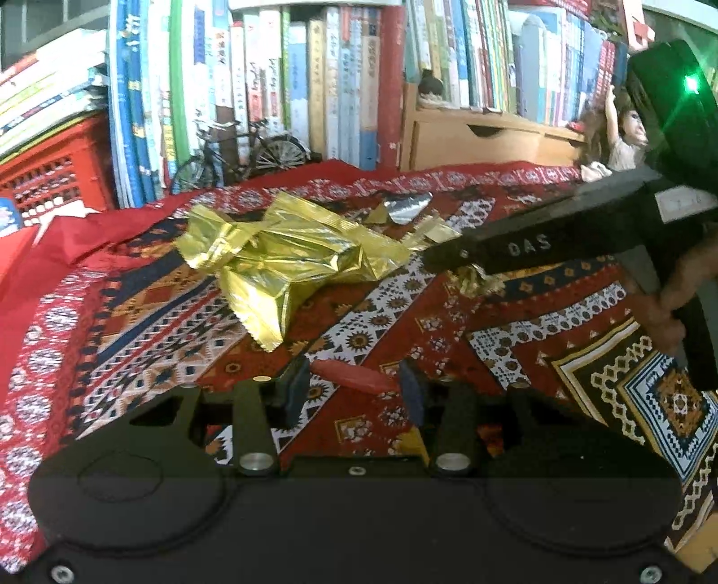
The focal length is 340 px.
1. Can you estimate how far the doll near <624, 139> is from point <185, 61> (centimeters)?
69.3 cm.
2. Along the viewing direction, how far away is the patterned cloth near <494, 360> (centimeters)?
19.6 cm.
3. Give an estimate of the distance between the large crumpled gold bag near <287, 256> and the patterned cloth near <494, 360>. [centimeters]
14.8 cm.
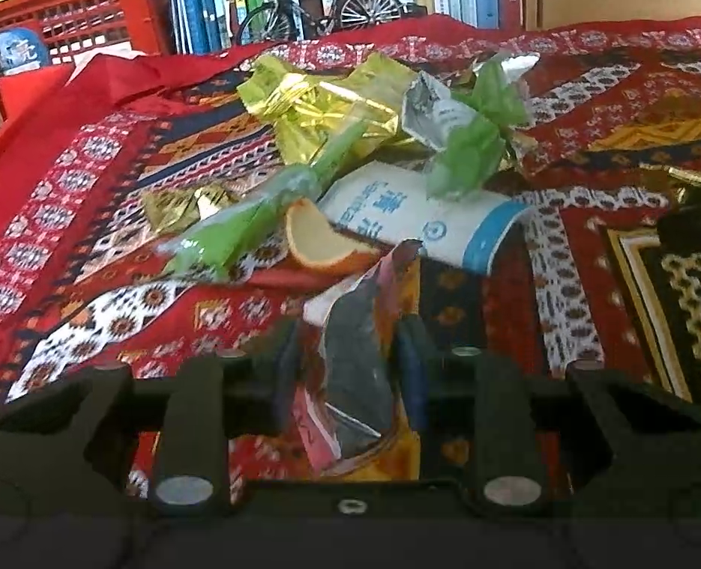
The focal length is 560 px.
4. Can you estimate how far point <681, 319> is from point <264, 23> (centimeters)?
45.6 cm.
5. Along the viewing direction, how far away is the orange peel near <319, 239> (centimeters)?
29.0 cm.
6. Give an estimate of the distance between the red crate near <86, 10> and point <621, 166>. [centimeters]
50.1 cm.
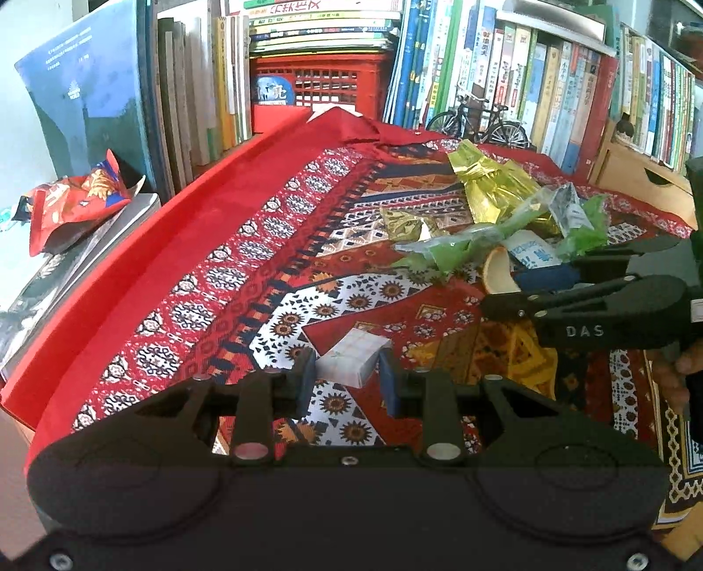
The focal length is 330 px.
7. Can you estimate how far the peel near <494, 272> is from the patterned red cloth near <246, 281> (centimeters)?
18.4 cm.
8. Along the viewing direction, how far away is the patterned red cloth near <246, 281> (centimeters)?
23.1 cm.
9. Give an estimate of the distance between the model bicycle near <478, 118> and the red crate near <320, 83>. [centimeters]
25.0 cm.
